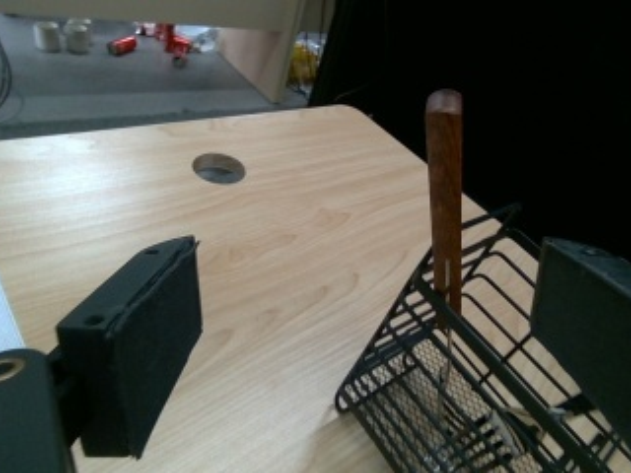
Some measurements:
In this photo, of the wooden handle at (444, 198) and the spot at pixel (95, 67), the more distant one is the spot at pixel (95, 67).
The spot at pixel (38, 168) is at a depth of 13.6 in.
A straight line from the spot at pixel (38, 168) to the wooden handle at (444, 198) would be 13.4 in long.
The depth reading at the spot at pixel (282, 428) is 9.6 in.
